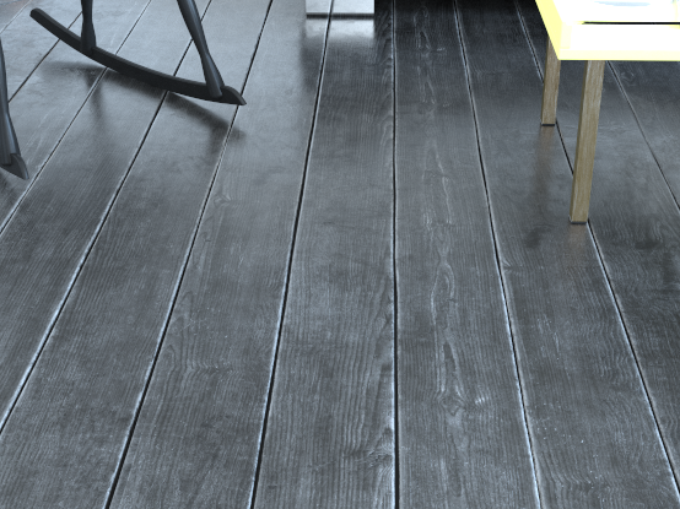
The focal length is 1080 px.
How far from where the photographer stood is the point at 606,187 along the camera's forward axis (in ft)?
6.68

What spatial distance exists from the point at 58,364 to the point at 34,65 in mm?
1251

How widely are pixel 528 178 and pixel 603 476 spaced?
0.82 meters

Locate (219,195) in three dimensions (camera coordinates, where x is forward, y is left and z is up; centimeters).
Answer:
(202, 23, 11)

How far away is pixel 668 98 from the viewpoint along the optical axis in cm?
240

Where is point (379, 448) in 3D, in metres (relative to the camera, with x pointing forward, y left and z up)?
(1.42, -0.05, -0.25)

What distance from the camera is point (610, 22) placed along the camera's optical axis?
655 centimetres

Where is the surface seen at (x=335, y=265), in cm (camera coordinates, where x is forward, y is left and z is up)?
(180, 1, -2)

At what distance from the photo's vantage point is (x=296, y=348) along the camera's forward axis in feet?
5.26

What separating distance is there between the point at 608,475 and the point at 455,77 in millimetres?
1338

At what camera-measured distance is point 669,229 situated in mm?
1896

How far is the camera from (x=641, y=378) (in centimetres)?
155

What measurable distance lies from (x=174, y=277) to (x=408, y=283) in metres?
0.38

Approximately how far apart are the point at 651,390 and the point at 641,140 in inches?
32.9

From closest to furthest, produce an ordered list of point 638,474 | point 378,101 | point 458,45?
1. point 638,474
2. point 378,101
3. point 458,45

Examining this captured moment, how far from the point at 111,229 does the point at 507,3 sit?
1557 millimetres

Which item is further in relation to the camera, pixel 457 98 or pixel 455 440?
pixel 457 98

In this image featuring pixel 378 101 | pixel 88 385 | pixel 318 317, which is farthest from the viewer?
pixel 378 101

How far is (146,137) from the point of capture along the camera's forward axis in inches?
88.3

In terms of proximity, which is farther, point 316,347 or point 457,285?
point 457,285

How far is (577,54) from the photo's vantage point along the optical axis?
1.68 metres

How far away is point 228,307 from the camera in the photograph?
66.8 inches

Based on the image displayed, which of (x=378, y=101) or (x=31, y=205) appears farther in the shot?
(x=378, y=101)
